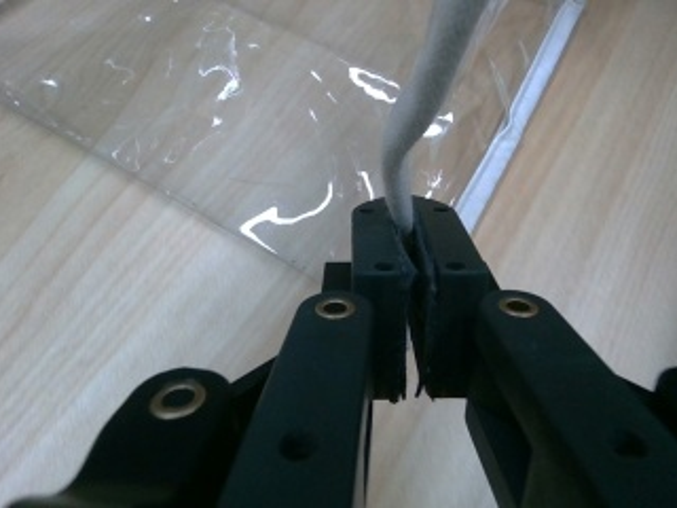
Given the spot at pixel (654, 58) and the spot at pixel (557, 172), return the one closer to the camera.
the spot at pixel (557, 172)
Camera-to-spot at pixel (663, 339) range, in cm?
14.9 centimeters
Give the depth of the spot at pixel (125, 356) relative to the camera. Measure in cm.
14.9 centimeters
Could you estimate how far the spot at pixel (663, 312) is from the camera, in cm?
15.3 centimeters
What distance separates the spot at pixel (125, 356) from the spot at pixel (557, 172), in cm?
17.2 centimeters
how far is it the spot at pixel (654, 58) to the spot at pixel (663, 312)
Measure in cm.
13.9 centimeters
